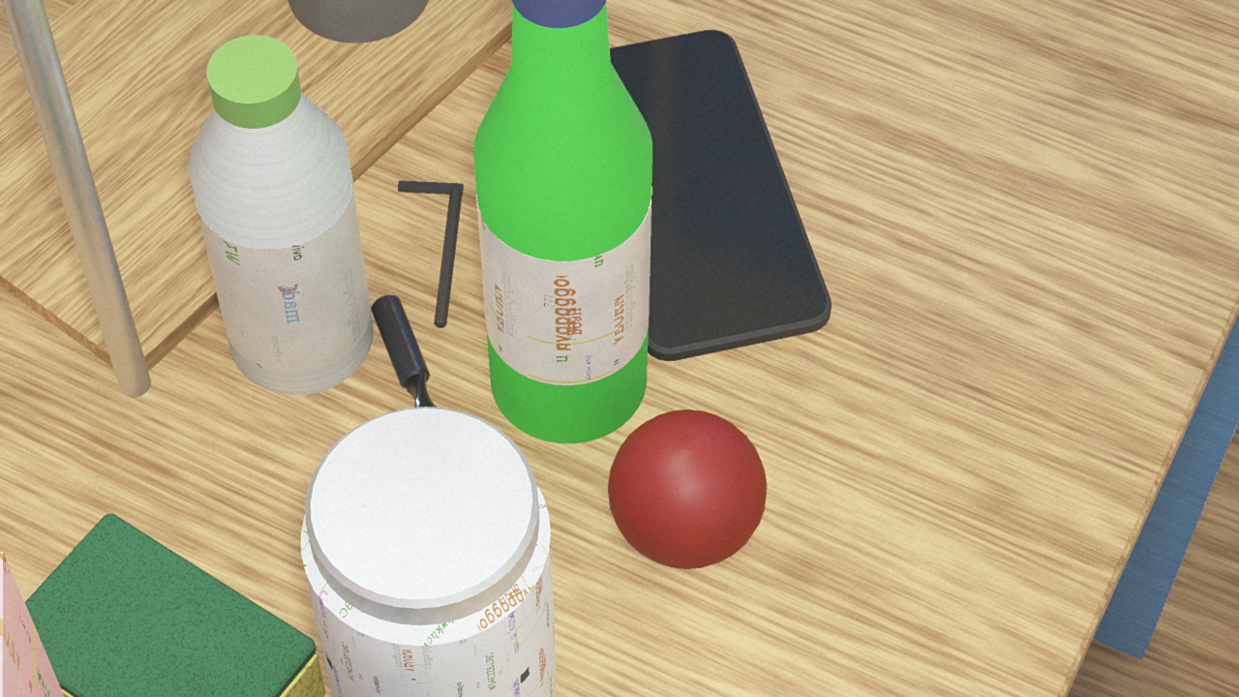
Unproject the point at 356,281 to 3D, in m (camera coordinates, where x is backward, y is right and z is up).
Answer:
(-0.879, -0.097, 0.025)

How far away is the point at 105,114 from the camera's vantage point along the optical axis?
3.195 ft

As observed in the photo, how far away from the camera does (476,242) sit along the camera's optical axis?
0.950 m

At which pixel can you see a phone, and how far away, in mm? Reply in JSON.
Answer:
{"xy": [716, 204], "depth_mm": 951}

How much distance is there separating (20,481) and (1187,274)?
1.496ft

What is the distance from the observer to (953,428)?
2.958ft

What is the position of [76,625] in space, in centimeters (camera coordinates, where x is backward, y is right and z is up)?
(-80.9, -18.3, -9.4)

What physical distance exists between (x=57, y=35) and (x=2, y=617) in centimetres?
40.7

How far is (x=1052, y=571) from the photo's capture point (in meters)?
0.867

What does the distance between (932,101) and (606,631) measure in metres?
0.281

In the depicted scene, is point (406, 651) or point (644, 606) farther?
point (644, 606)

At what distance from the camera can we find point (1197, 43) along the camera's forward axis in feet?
3.317

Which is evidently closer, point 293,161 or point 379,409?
point 293,161

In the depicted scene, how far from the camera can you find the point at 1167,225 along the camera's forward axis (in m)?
0.956

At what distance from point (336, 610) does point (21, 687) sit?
105 mm

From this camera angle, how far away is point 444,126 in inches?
38.74

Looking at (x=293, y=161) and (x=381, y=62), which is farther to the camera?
(x=381, y=62)

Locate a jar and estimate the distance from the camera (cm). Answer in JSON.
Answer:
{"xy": [430, 560], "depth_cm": 72.3}

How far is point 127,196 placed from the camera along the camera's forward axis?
0.950 metres
